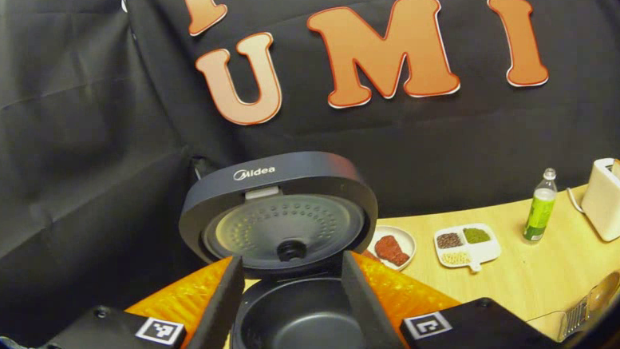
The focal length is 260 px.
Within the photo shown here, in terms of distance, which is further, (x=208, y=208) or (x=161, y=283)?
(x=161, y=283)

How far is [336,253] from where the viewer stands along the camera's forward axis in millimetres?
376

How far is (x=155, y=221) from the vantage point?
2.524 feet

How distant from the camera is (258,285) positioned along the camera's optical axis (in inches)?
15.53

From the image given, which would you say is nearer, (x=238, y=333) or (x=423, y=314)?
(x=423, y=314)

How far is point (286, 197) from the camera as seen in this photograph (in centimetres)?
26.0

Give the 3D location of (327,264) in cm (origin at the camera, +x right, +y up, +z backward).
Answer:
(3.1, -16.6, -39.0)

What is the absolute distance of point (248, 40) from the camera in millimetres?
680

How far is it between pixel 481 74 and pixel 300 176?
0.60m

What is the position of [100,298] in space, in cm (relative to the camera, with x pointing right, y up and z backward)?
(-59.8, -45.0, -48.1)

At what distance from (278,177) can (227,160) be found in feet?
2.82

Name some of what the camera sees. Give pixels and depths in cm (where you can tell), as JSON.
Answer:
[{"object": "dark rice cooker", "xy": [294, 348]}, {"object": "orange mat", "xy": [175, 299], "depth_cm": 8.7}, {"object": "green bottle", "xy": [540, 207]}]

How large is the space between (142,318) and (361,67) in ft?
2.30

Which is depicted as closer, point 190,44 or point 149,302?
point 149,302

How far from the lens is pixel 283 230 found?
1.058 feet

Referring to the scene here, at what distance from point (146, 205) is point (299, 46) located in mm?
764

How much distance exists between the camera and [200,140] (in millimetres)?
982

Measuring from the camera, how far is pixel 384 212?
2.557 ft
